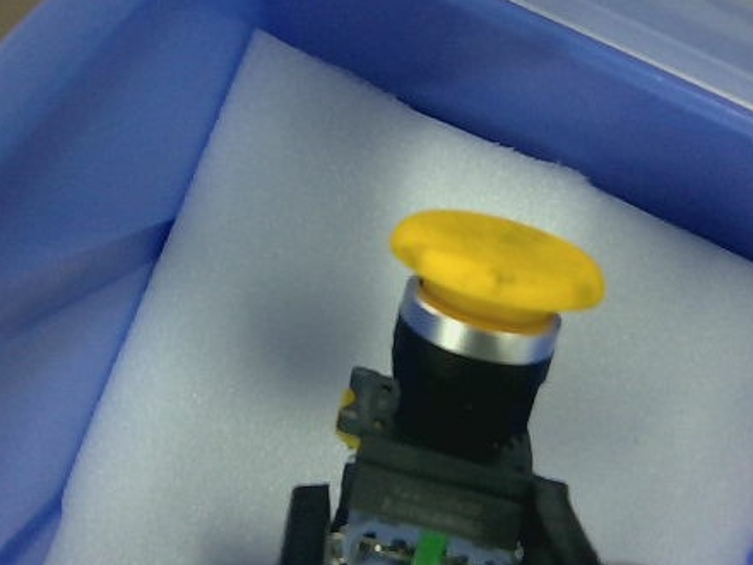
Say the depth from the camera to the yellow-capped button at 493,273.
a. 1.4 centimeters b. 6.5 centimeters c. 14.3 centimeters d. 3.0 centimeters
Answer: c
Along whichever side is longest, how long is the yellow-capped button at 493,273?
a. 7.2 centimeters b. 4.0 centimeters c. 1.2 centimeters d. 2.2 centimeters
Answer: b
